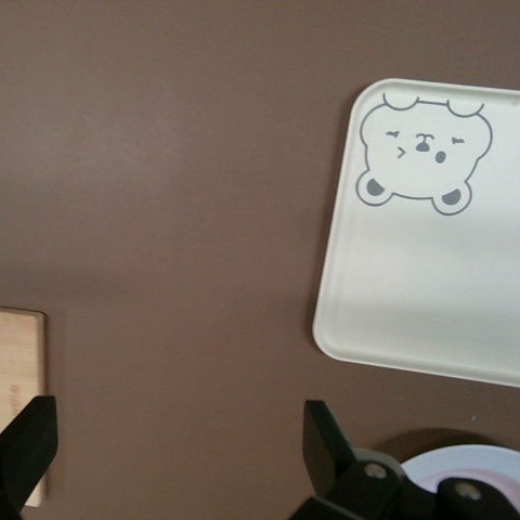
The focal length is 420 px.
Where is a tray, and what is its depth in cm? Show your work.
Location: (436, 286)
Endpoints: (430, 373), (459, 85)
Size in the image = sqrt((459 - 430)^2 + (373 - 85)^2) = 289 px
Physical size: about 27.4 cm
Distance from the camera = focal length * physical size / size in the image = 420 * 27.4 / 289 = 39.8 cm
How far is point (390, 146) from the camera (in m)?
0.387
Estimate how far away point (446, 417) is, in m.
0.432
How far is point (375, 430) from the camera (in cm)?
44.3
